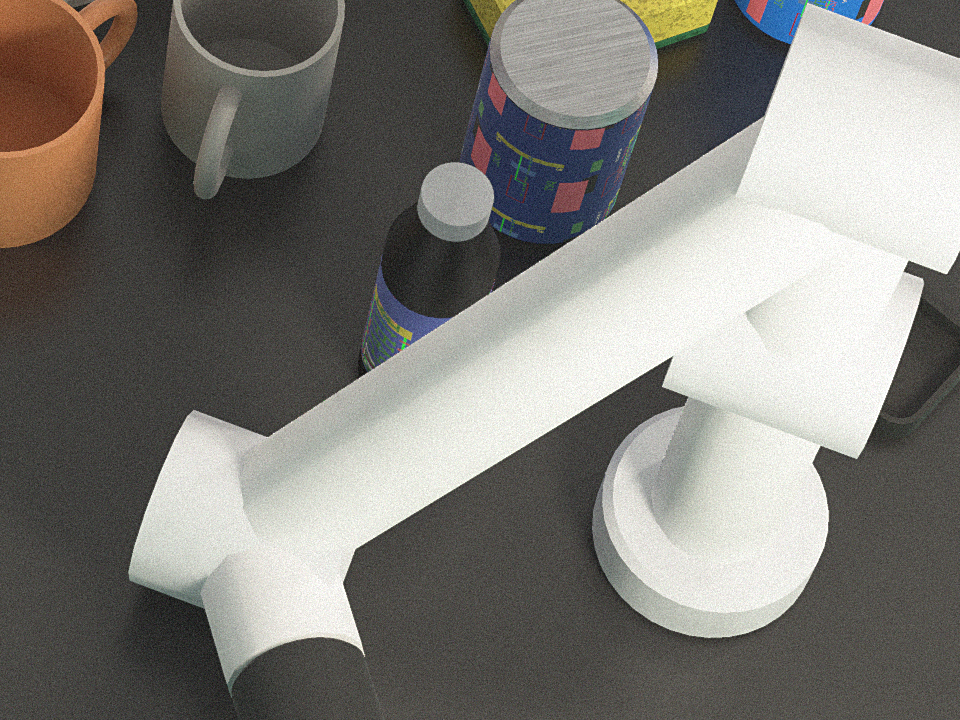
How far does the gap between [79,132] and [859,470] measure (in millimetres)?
377

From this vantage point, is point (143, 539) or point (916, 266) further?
point (916, 266)

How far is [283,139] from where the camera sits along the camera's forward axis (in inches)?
68.50

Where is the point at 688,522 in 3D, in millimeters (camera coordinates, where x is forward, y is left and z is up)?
(1645, -88, -69)

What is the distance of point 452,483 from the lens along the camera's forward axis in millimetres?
1556

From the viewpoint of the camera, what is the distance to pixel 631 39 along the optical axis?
169.4cm

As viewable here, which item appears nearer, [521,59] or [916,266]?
[521,59]

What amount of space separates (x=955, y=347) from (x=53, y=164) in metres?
0.42

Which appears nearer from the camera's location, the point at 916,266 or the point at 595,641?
the point at 595,641

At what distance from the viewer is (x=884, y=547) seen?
5.644ft

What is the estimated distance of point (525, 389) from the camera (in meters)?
1.50

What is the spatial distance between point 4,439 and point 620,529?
0.27 metres

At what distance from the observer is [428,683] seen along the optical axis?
166.0 cm

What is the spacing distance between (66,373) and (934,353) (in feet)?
1.29

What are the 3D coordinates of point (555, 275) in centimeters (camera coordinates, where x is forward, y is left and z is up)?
(148.8, -2.9, 3.2)

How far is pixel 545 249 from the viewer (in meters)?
1.77

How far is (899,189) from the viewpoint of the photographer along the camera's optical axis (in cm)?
139.0
